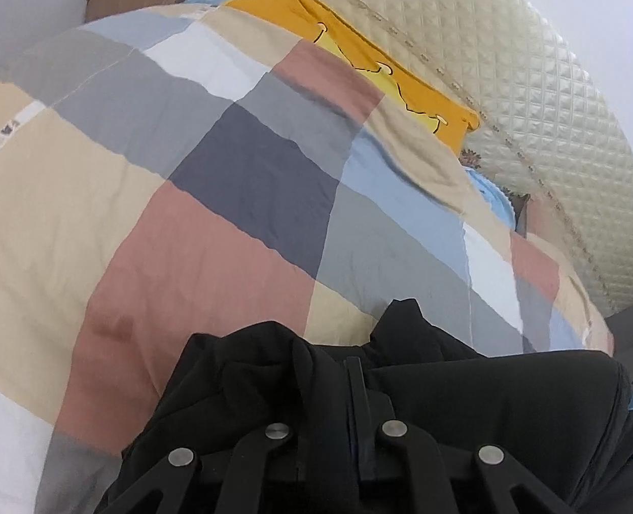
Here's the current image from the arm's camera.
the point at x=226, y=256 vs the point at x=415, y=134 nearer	the point at x=226, y=256
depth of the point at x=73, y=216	0.197 metres
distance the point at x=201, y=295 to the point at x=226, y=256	0.045 metres
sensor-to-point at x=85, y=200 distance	0.210 metres
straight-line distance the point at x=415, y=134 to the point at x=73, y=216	0.516 metres
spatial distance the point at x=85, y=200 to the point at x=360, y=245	0.297 metres
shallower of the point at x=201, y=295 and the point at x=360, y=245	the point at x=201, y=295
